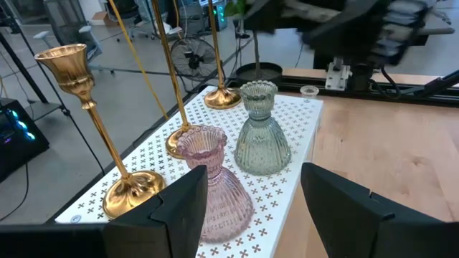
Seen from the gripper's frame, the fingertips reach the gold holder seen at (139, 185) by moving 4 inches to the left, 3 inches down and 4 inches forward.
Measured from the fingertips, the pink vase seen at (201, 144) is 3 inches away.
